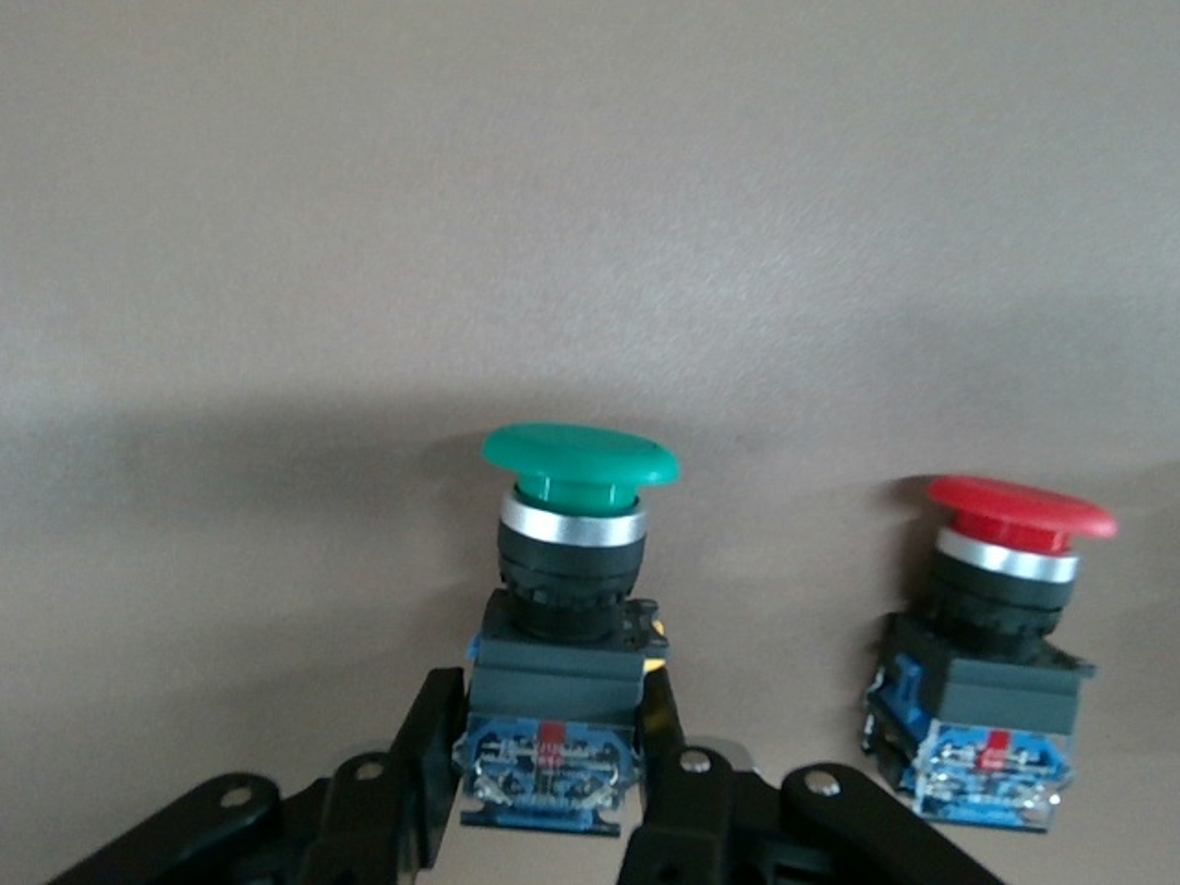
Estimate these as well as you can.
- Which object has less sideways clearance from the picture's right border, the red-capped button at pixel 1018,517 or the round green cap at pixel 579,471?
= the red-capped button
- If the round green cap at pixel 579,471 got shoved toward the red-capped button at pixel 1018,517, would it move to the right from the camera's view?
= yes
